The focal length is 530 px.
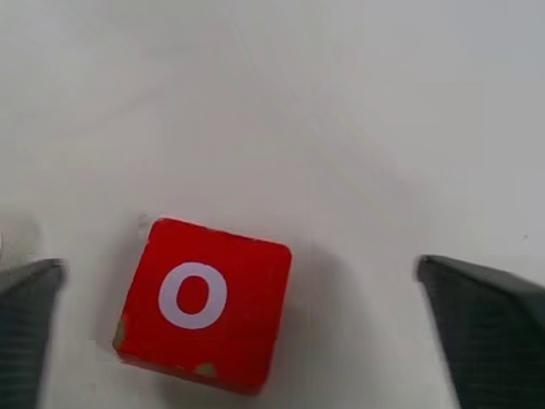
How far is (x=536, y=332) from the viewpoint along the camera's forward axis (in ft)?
0.236

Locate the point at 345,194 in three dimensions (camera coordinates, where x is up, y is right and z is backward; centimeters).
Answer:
(0.3, 1.8, -14.0)

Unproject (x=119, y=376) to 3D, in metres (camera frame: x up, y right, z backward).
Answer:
(-0.039, -0.034, -0.114)

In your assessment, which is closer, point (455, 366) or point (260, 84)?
point (455, 366)

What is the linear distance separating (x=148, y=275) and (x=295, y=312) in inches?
1.41

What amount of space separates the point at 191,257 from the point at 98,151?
46 millimetres

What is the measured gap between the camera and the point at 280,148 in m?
0.146

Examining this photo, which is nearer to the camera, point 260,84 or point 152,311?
point 152,311

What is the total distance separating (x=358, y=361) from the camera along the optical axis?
121 mm

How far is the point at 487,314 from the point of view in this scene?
8.2 cm

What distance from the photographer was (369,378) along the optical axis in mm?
119

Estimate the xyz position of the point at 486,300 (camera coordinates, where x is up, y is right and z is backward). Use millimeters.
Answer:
(-15, 32, -82)

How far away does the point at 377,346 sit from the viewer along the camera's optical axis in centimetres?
12.2

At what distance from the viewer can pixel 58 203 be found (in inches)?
5.20

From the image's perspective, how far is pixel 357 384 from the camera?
0.119m

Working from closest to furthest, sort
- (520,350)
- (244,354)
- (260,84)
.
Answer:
(520,350) → (244,354) → (260,84)

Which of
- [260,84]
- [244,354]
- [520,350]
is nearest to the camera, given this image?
[520,350]

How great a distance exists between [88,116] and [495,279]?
11.2 cm

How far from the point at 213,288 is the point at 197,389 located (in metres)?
0.023

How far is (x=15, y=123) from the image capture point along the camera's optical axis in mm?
142

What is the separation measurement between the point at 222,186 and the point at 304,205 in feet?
0.072

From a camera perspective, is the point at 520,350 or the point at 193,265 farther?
the point at 193,265

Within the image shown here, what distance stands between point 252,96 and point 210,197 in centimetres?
3.5
